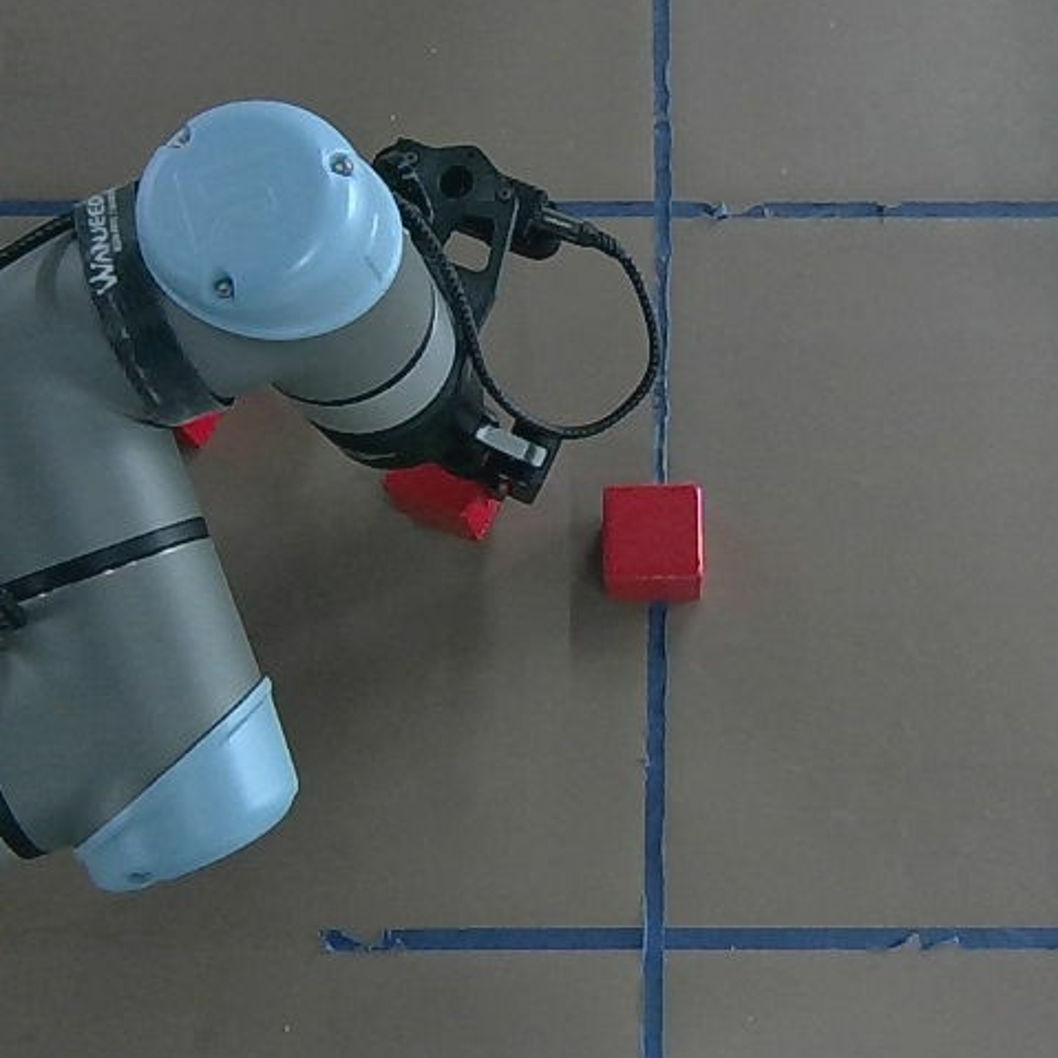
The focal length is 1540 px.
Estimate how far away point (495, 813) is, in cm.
77.7
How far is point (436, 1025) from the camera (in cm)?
74.0
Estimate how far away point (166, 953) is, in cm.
75.3
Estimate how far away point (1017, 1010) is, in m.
0.75
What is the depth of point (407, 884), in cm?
76.4
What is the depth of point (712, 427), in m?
0.85
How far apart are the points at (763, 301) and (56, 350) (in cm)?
45.2
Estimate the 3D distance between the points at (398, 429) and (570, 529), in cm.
20.8
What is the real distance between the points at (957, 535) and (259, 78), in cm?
49.3
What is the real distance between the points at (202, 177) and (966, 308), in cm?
49.6
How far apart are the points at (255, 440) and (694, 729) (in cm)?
28.8
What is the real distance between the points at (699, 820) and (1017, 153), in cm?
42.3
